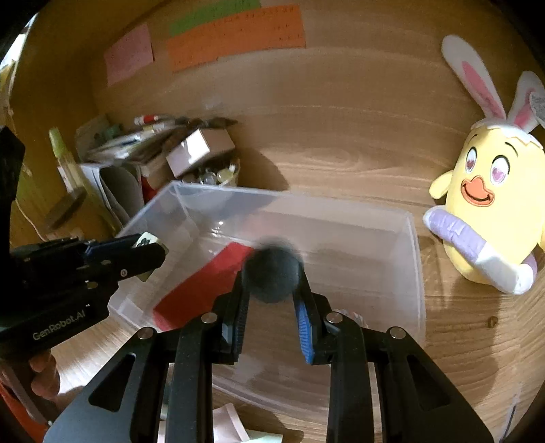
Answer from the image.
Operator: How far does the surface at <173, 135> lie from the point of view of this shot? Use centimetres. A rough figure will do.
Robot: 23 centimetres
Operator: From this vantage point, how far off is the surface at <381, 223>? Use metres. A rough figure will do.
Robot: 0.17 metres
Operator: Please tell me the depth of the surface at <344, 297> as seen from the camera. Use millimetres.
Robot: 183 millimetres
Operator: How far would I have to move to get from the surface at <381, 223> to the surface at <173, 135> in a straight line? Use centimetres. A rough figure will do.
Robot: 26 centimetres
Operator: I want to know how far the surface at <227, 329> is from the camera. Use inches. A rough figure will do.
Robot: 3 inches
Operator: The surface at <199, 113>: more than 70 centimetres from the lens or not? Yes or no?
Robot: No
